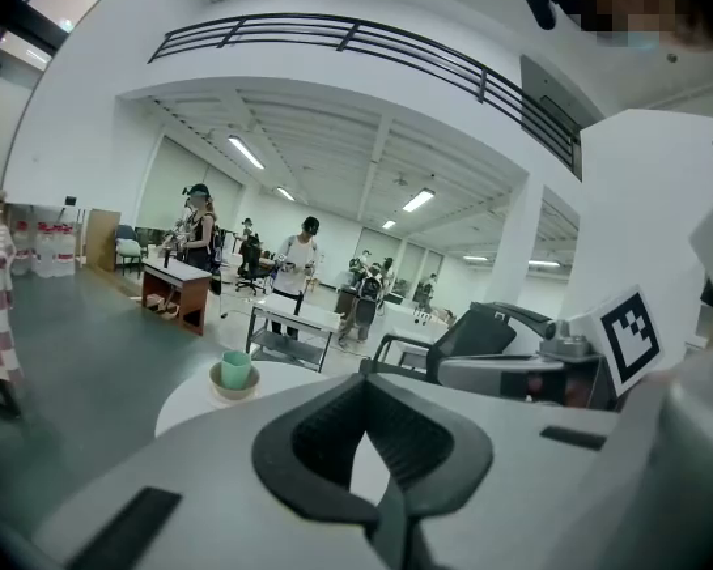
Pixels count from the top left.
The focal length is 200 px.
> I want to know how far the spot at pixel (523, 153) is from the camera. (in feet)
about 4.3 ft
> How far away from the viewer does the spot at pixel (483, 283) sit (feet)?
about 15.1 ft
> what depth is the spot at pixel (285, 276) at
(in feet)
about 6.9 ft
